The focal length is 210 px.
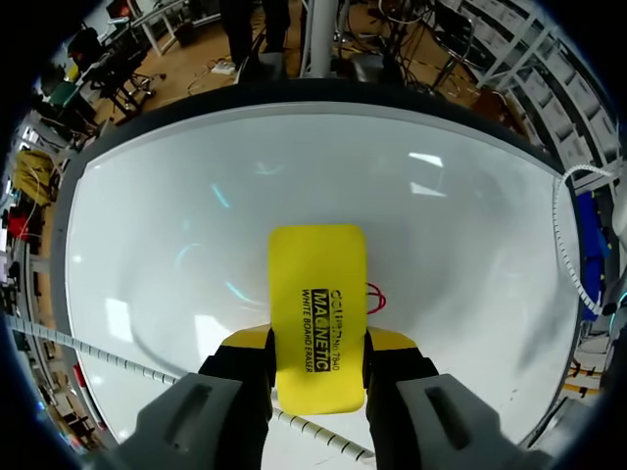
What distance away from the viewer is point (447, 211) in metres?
0.14

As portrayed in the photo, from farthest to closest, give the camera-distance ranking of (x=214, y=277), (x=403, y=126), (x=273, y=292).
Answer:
(x=403, y=126) → (x=214, y=277) → (x=273, y=292)

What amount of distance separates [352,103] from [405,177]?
0.08 metres

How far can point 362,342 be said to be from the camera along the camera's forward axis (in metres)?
0.09

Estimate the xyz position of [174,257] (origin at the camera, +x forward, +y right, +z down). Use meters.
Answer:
(0.124, -0.105, 0.013)

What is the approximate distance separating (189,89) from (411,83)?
1646 mm

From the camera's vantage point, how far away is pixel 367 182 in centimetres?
13.7

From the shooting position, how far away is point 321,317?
0.09m

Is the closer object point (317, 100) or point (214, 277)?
point (214, 277)

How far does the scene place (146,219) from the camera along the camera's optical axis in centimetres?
12.8

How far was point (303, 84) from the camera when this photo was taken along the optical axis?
0.15 m

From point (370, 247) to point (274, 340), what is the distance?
8.1 centimetres

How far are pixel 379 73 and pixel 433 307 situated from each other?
956 mm

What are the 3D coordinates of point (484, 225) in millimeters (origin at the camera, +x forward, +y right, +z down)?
(137, 144, -12)

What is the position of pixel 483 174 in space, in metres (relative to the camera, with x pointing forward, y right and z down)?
(0.145, 0.160, -0.063)

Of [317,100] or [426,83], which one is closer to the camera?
[317,100]

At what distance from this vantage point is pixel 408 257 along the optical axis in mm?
130

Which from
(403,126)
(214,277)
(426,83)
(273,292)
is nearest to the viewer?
(273,292)

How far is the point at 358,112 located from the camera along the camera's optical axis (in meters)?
0.15

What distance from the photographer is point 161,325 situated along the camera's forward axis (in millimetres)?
115

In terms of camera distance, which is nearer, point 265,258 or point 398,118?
point 265,258

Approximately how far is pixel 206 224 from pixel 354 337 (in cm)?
11.8

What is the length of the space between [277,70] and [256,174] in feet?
3.09
